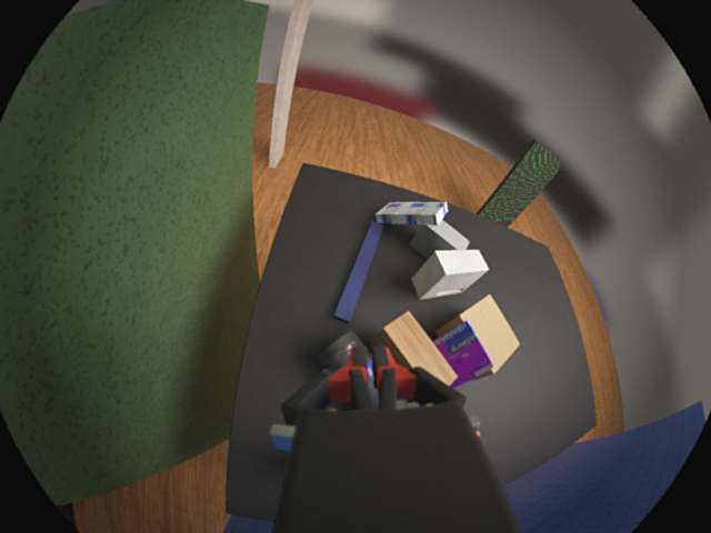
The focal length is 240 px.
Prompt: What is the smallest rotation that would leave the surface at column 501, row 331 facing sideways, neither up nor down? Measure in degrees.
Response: 90 degrees.

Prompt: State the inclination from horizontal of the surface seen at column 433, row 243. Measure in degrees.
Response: 90 degrees.

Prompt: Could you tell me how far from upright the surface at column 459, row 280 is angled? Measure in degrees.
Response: 0 degrees.

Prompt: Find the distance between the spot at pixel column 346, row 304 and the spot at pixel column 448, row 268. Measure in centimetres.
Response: 18.9 cm.

